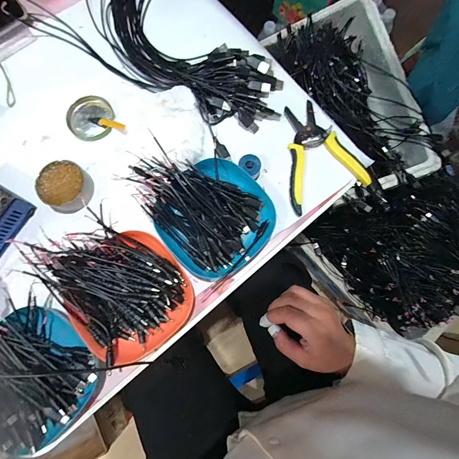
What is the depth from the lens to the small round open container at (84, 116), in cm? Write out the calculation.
Opposite edges: (65, 117), (115, 117)
True size across the line of sight ≈ 7.2 cm
Size in pixels = 115 - 65 = 50 px
Focal length ≈ 280 px
Distance = focal length · true size / size in pixels = 280 · 7.2 / 50 = 40.3 cm
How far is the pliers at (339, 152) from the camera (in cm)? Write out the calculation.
Opposite edges: (309, 100), (299, 216)
True size across the line of sight ≈ 16.6 cm
Size in pixels = √((309 - 299)² + (216 - 100)²) = 116 px
Distance = focal length · true size / size in pixels = 280 · 16.6 / 116 = 40.1 cm
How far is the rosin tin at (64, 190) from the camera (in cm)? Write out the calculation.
Opposite edges: (34, 187), (94, 187)
True size across the line of sight ≈ 8.0 cm
Size in pixels = 94 - 34 = 60 px
Distance = focal length · true size / size in pixels = 280 · 8.0 / 60 = 37.3 cm
